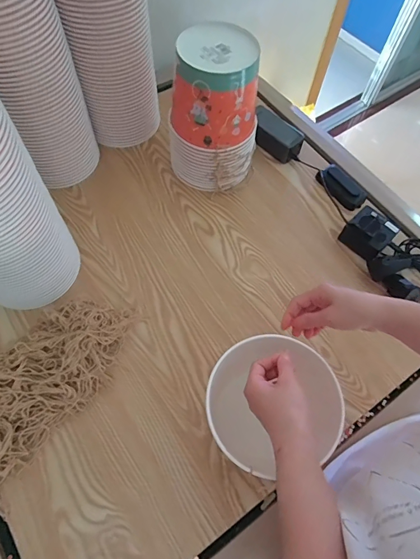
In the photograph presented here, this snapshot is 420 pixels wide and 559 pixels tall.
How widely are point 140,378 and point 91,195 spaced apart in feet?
1.24

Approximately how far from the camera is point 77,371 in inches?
20.57

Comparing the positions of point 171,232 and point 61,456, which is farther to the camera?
point 171,232

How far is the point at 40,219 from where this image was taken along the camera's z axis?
1.766ft

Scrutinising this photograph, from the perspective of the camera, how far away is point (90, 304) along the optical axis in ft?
1.95

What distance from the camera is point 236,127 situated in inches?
24.37

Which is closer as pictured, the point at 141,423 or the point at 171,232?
the point at 141,423

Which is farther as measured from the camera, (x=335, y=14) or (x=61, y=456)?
(x=335, y=14)

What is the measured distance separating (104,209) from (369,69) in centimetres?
237.4

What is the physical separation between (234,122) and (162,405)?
47.1cm

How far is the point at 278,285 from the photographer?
25.72 inches

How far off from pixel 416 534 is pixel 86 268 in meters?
0.57

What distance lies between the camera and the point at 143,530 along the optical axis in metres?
0.48

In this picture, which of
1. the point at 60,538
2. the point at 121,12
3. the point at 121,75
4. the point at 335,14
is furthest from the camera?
the point at 335,14

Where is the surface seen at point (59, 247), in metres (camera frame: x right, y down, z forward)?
(-0.241, -0.052, 0.586)

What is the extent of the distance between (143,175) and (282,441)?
22.86 inches

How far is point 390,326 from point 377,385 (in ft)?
0.67

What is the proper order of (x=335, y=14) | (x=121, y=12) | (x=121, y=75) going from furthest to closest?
(x=335, y=14) > (x=121, y=75) > (x=121, y=12)

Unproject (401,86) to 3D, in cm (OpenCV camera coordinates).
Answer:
(106.2, -107.1, 203.1)

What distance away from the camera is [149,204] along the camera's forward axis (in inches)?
28.42

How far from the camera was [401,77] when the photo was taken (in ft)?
6.51

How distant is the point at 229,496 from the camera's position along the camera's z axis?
0.51m

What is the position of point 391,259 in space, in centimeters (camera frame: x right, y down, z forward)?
(31.8, -3.5, 64.0)
